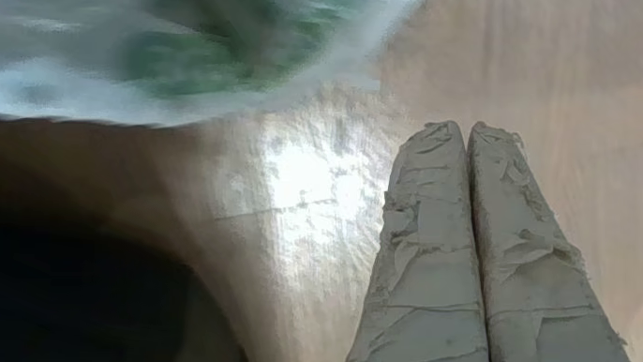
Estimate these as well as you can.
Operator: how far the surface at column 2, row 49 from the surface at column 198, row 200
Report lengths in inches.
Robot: 16 inches
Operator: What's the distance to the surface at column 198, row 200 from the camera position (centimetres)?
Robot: 59 centimetres
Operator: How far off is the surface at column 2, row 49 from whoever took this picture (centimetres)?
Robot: 19 centimetres
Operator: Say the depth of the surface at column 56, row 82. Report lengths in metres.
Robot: 0.19 metres
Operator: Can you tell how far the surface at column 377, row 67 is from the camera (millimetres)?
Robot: 533 millimetres
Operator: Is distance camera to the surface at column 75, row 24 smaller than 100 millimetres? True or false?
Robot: false
